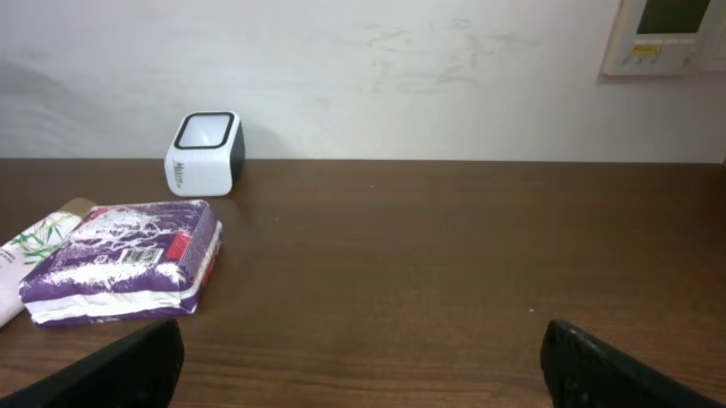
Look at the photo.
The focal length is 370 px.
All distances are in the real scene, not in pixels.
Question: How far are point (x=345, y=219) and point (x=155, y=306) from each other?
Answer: 9.0 in.

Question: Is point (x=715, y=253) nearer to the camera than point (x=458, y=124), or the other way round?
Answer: Point (x=715, y=253).

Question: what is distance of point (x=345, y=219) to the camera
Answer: 18.3 in.

